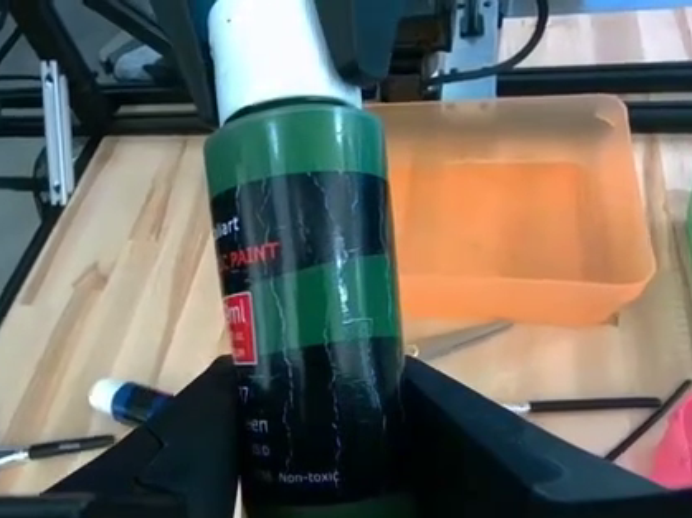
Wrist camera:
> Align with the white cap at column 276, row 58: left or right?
left
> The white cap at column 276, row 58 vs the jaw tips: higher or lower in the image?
higher
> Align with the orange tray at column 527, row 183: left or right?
right
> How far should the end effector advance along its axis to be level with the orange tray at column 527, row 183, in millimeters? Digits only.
391
